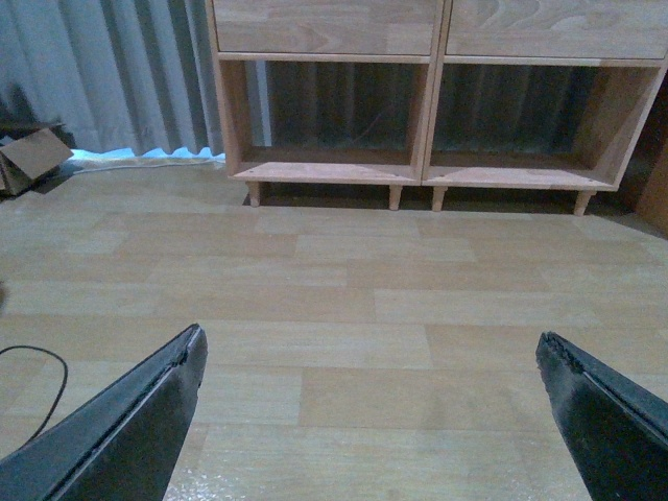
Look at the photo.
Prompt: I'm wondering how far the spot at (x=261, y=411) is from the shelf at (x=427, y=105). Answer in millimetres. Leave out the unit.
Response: 945

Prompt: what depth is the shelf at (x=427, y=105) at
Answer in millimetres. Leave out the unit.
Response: 1201

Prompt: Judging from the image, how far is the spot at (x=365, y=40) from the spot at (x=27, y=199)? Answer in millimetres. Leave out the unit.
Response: 1212

